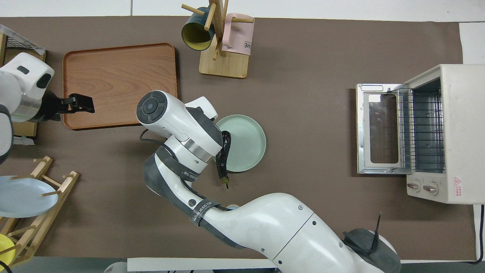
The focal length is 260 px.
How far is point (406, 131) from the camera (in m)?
0.81
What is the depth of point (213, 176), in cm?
83.9
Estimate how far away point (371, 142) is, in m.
0.84
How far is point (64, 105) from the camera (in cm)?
57.2
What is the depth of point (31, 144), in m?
0.84
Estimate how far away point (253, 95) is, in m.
0.87
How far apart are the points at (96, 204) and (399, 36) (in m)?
1.15
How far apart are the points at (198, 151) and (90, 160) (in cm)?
54.3
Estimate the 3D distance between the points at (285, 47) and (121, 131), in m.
0.61
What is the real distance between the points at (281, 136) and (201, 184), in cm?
30.4
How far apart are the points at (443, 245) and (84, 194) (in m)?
1.15
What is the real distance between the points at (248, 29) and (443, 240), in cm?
88.4
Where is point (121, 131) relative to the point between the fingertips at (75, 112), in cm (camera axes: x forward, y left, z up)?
17.2, -3.6, -4.4
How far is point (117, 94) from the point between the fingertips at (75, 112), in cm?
19.6
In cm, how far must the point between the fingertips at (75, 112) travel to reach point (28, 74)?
20.7
